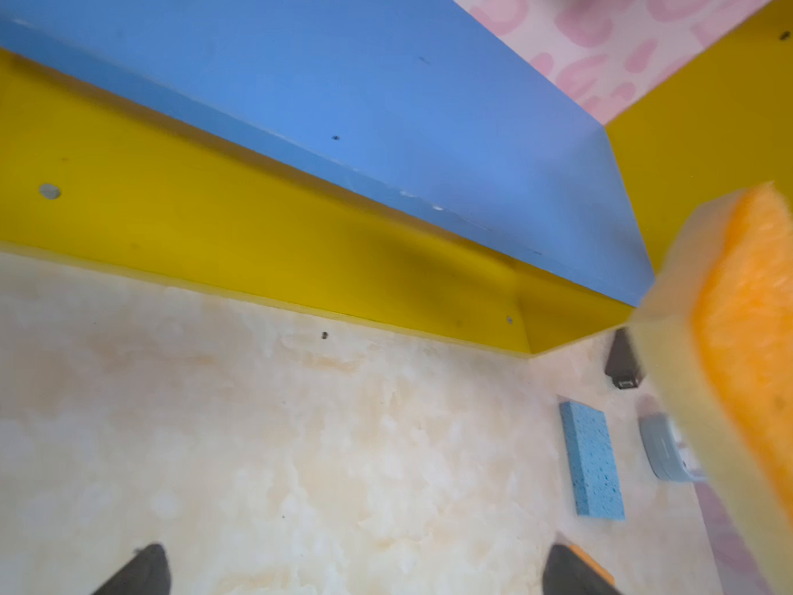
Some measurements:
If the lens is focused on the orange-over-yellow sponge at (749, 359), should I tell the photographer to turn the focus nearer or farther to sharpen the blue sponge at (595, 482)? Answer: Farther
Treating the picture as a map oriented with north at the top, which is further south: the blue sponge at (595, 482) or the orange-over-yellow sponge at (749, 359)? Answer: The blue sponge
